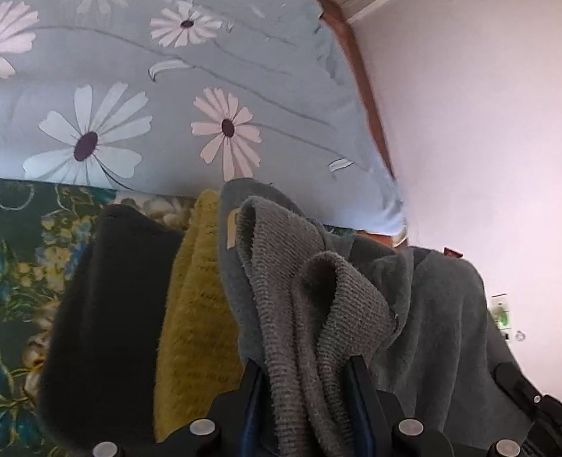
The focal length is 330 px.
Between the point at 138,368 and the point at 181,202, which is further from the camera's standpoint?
the point at 181,202

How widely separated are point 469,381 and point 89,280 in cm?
28.4

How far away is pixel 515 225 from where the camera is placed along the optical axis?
1260 millimetres

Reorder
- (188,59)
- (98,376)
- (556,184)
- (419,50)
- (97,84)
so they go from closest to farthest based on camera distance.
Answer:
(98,376), (97,84), (188,59), (556,184), (419,50)

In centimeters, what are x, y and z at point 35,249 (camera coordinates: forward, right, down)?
(32.5, -30.8, 1.4)

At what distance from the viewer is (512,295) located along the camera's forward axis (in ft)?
4.090

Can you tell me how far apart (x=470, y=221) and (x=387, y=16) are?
1.557 m

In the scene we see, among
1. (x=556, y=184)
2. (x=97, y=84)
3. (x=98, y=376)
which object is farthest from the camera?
(x=556, y=184)

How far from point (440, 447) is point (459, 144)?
1.746 meters

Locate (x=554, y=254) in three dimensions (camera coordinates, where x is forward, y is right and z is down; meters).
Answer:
(1.104, 1.245, 0.072)

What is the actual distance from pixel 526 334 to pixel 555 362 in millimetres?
223

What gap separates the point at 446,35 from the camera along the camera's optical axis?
1538 millimetres

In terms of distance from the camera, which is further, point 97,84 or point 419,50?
point 419,50

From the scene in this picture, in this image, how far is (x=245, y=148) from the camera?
1.703 ft

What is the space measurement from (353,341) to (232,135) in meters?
0.445

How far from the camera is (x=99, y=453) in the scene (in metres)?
0.062

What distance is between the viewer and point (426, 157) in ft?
5.339

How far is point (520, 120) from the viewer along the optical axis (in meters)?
1.230

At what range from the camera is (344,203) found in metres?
0.637

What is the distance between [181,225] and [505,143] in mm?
1556

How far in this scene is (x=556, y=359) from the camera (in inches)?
40.27

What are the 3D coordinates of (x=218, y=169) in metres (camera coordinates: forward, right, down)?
(0.477, -0.093, -0.089)
